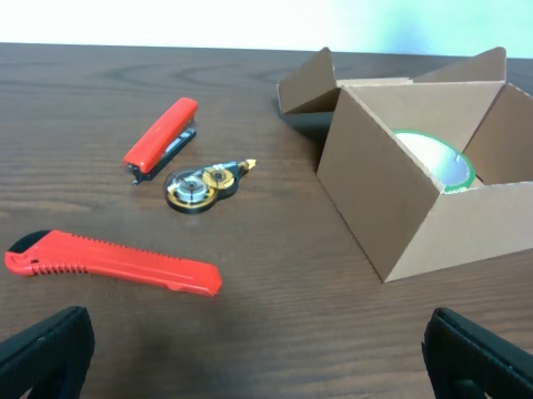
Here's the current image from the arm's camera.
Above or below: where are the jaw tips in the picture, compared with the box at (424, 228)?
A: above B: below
B: below
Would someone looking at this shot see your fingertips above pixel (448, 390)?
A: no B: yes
B: yes
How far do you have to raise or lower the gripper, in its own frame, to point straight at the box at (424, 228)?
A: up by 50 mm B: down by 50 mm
B: down by 50 mm
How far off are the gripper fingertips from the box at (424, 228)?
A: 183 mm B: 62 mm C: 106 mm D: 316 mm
A: 183 mm
